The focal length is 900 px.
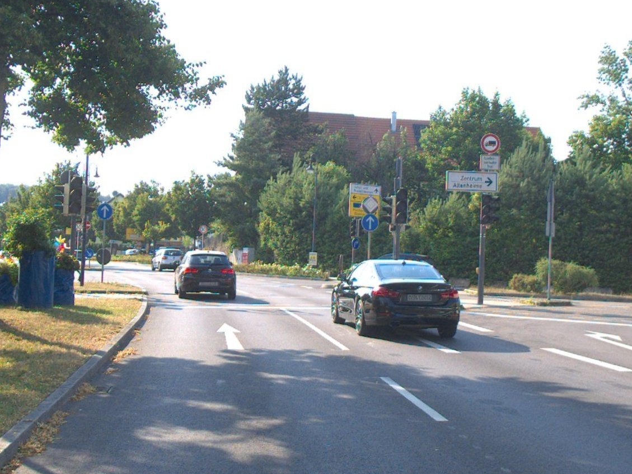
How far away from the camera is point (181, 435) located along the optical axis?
7499 millimetres

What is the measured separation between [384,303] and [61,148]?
704cm

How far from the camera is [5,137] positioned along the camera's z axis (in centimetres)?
1565

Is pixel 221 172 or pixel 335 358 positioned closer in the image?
pixel 335 358

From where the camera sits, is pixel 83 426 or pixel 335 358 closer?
pixel 83 426

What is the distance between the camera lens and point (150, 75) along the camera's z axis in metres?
15.1

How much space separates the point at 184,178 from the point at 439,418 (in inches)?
2499

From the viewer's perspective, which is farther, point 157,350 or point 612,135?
point 612,135

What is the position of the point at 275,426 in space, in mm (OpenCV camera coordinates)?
(-356, 1560, 7773)

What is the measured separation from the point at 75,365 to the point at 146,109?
730 centimetres

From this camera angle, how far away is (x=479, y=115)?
67.5m

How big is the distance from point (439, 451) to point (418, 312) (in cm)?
888

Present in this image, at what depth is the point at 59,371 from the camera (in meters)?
10.1

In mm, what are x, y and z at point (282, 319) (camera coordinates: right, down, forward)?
(-741, 1752, 20196)

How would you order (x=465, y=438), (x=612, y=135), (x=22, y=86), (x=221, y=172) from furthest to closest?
1. (x=221, y=172)
2. (x=612, y=135)
3. (x=22, y=86)
4. (x=465, y=438)

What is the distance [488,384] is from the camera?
10686 millimetres

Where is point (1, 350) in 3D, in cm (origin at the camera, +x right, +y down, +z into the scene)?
(-432, 149, 1223)

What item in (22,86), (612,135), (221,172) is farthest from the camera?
(221,172)

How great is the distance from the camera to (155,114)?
1702 centimetres

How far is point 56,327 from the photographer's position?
609 inches

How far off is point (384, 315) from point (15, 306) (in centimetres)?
853

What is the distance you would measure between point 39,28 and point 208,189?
5568 cm

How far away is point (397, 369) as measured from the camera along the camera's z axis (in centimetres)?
1197
